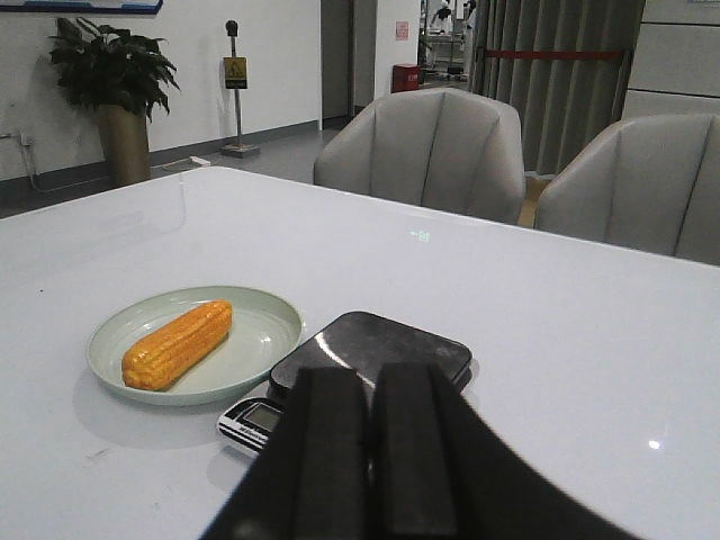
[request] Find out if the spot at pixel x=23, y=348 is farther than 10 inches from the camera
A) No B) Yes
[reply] B
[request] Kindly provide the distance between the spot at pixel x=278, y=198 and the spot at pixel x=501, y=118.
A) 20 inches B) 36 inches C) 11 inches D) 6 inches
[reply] A
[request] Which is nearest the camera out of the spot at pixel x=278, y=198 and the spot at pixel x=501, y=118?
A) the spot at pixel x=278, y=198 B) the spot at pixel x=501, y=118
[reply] A
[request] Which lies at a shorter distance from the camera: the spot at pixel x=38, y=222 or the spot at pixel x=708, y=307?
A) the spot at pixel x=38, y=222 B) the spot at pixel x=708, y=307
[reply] B
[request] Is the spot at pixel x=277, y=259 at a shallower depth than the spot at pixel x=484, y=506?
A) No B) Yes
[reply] A
